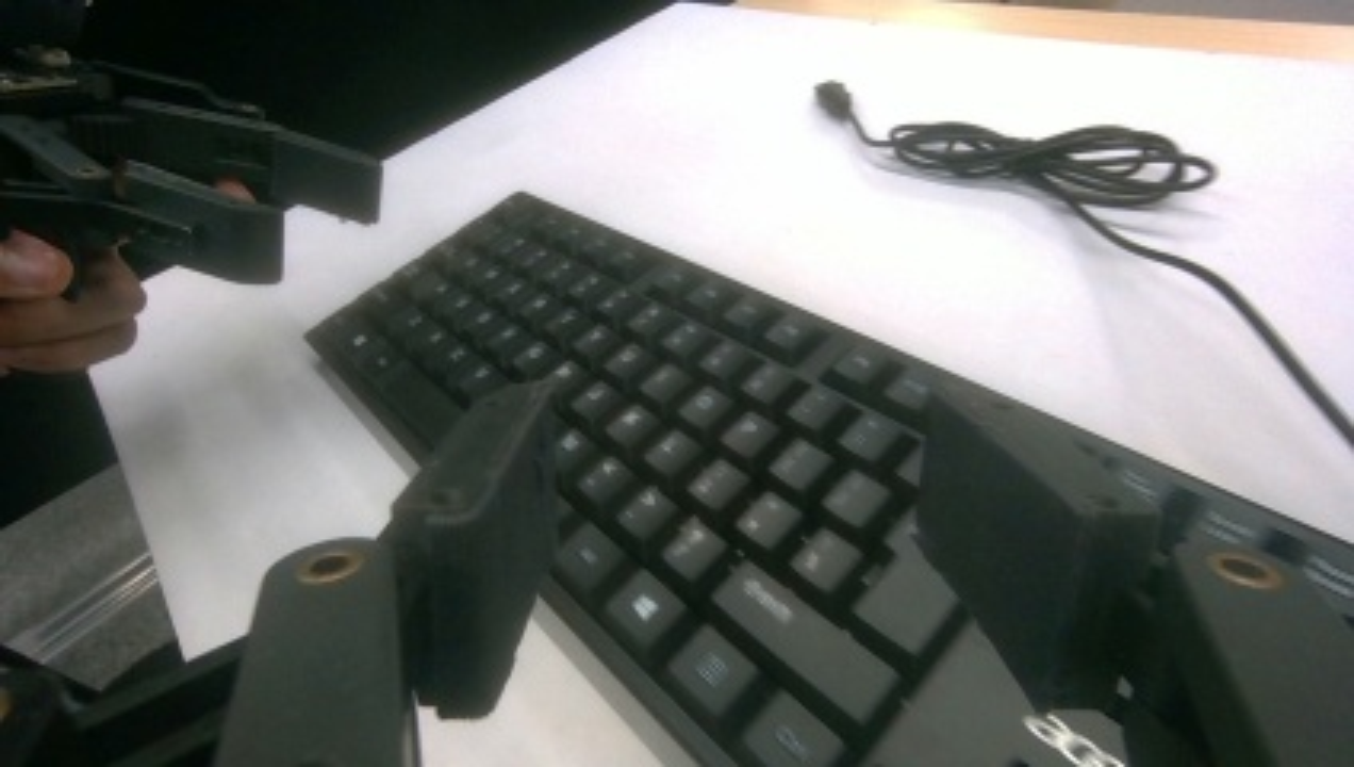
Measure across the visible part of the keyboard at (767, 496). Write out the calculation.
Real span: about 12.6 cm
Edges: (599, 654), (917, 358)
Span in pixels = sqrt((917 - 599)^2 + (654 - 358)^2) = 434 px
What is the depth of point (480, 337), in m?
0.273
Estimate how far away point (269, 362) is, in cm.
32.9
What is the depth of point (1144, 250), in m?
0.230
